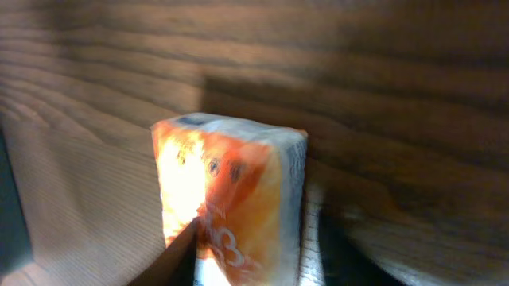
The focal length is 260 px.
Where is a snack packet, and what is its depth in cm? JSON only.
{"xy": [231, 159], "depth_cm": 7.4}
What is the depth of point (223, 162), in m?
0.075
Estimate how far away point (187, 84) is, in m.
0.115
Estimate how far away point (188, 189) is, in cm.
8.6
